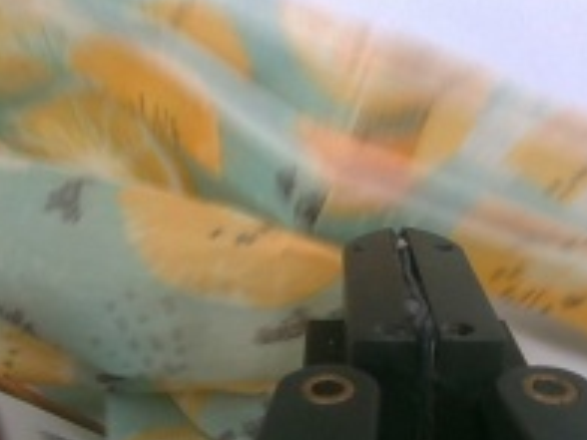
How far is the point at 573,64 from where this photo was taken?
0.165 metres

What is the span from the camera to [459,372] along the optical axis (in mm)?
74

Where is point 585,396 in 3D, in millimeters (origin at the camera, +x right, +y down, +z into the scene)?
(31, 19, 66)

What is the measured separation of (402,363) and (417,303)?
0.034 feet

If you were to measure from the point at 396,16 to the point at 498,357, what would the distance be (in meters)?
0.136

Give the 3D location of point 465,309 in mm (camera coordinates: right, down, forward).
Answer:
(22, 11, 79)

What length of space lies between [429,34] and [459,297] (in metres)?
0.118

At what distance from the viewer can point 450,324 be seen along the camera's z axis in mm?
77

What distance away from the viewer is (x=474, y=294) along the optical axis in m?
0.083

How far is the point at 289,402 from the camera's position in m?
0.067

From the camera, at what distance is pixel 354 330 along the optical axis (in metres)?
0.077

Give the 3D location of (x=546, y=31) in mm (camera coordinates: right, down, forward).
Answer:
(69, -51, 173)

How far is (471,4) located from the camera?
183 mm

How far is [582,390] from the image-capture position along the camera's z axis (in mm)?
67

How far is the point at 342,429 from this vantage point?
6.3 centimetres

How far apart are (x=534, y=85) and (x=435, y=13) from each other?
0.038m
